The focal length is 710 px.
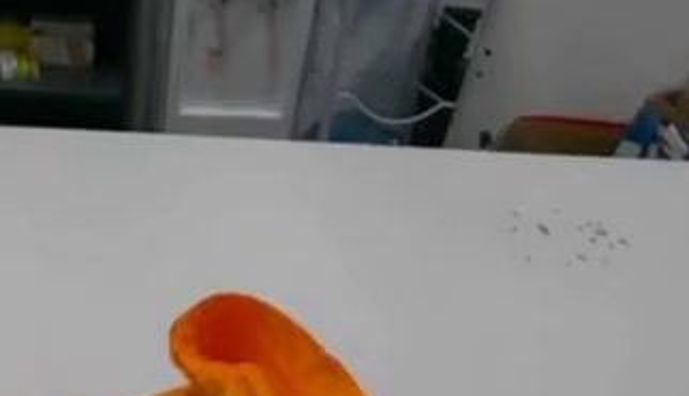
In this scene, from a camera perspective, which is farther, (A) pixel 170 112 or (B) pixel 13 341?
(A) pixel 170 112

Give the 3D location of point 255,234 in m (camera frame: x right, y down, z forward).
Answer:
(-0.068, 0.028, 0.532)

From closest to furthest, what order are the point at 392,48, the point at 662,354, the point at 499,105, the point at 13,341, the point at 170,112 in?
1. the point at 13,341
2. the point at 662,354
3. the point at 170,112
4. the point at 392,48
5. the point at 499,105

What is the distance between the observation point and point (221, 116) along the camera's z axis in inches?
61.68

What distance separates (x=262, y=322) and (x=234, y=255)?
0.793 ft

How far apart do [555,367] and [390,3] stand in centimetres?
161.6

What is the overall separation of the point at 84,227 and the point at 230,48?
1.078m

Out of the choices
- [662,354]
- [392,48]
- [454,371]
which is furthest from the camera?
[392,48]

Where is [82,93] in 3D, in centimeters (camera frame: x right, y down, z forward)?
(-57.1, -23.0, 150.2)

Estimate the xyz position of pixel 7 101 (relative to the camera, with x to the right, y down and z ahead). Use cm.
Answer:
(-72.7, -21.2, 145.9)

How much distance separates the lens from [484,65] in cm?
215.7

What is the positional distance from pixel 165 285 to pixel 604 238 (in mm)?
390

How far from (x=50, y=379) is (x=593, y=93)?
7.223ft

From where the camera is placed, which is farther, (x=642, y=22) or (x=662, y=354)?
(x=642, y=22)

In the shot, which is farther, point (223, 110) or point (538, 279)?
point (223, 110)

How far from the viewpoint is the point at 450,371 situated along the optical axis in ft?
1.456

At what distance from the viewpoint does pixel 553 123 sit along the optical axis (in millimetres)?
2275

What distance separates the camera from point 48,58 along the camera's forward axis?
1.586 metres

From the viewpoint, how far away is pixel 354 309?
0.478 m

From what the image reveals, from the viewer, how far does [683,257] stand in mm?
648

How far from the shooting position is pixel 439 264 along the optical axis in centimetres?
55.2

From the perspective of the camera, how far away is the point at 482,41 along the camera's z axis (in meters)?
1.737

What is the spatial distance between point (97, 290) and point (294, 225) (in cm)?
17.4
